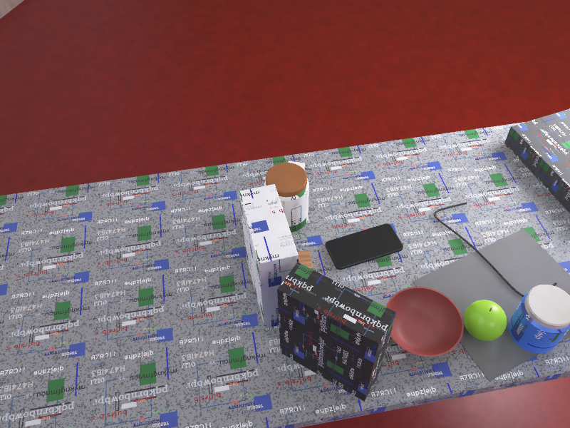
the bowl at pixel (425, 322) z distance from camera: 39.6 inches
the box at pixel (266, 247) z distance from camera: 34.2 inches
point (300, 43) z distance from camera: 110.3 inches
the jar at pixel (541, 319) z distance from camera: 35.4 inches
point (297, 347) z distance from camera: 36.2 inches
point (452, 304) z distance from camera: 39.1 inches
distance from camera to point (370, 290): 41.6 inches
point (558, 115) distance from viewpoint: 50.4 inches
